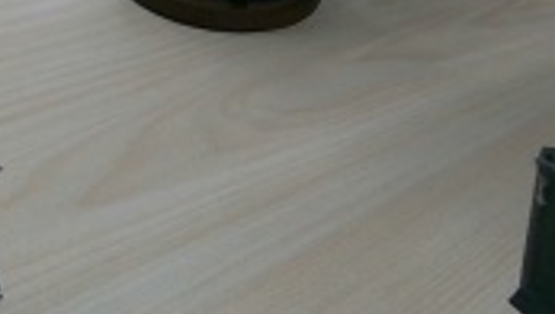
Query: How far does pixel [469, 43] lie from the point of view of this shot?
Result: 0.348 m
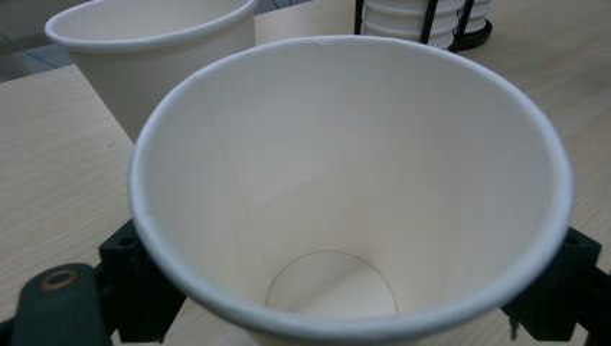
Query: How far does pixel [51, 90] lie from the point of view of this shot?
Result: 0.308 m
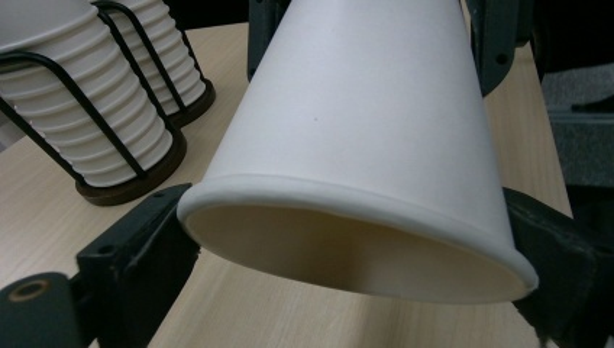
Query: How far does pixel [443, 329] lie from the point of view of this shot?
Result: 0.152 m
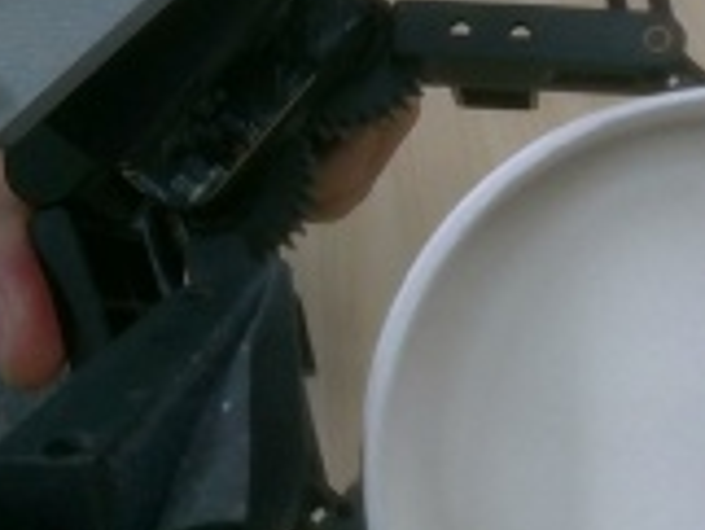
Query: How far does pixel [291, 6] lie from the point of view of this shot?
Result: 0.148 m
